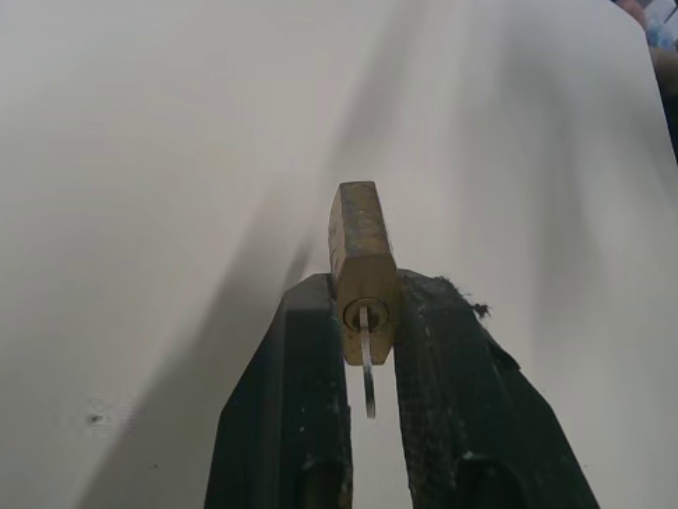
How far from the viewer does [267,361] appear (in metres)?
0.07

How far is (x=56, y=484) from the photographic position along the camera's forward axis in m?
0.09

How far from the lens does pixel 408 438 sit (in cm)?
7.9

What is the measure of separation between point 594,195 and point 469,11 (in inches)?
4.67

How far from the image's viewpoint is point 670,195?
29.1cm

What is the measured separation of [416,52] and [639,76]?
233 mm

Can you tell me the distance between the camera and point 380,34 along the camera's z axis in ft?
0.75

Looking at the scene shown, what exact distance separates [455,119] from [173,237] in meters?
0.14

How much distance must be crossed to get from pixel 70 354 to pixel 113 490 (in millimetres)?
27

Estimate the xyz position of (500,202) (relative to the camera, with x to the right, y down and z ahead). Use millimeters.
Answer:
(59, -19, 206)

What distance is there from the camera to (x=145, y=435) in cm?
10.1

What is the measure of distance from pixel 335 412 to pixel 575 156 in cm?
23.3

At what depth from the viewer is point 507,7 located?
31.9cm

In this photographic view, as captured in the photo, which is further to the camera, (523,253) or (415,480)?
(523,253)

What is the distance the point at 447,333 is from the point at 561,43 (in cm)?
31.4

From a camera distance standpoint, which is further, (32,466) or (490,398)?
(32,466)

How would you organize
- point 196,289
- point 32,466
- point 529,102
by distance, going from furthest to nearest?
point 529,102, point 196,289, point 32,466

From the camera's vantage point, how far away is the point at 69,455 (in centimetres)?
9.4

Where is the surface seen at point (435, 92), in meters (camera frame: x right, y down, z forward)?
(0.040, -0.067, 0.226)

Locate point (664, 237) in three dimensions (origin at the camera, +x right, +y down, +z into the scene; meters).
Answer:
(0.152, -0.008, 0.261)

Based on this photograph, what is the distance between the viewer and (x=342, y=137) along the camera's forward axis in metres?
0.18

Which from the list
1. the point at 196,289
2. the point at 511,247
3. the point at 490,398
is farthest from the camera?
the point at 511,247

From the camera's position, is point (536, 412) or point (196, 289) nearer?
point (536, 412)
